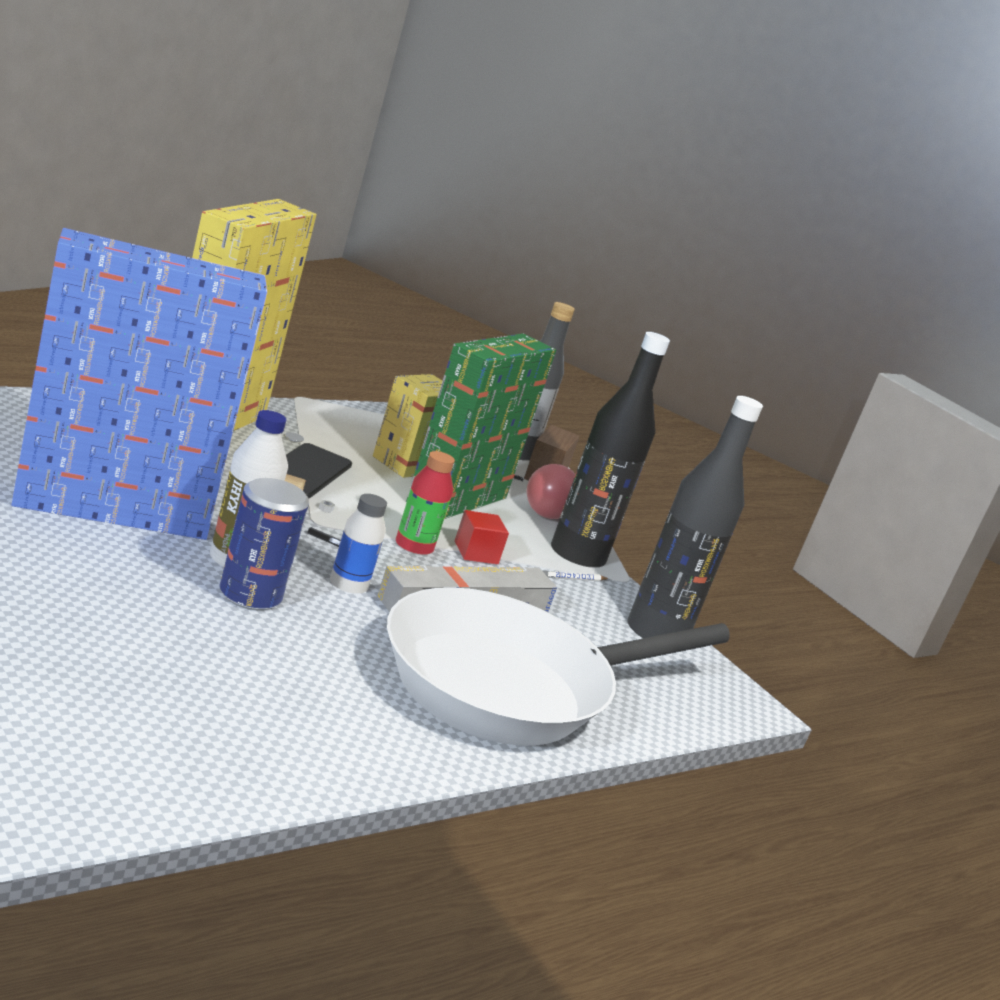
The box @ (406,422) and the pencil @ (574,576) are 1.0 feet apart.
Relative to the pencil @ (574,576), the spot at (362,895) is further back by 2.0 feet.
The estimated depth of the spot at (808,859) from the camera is 9.1 feet.
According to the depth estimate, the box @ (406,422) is 5.8 feet from the camera.
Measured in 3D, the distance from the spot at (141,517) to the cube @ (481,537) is 1.3 feet.
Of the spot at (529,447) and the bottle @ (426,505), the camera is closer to the bottle @ (426,505).
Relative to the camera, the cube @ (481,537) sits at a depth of 5.3 feet.
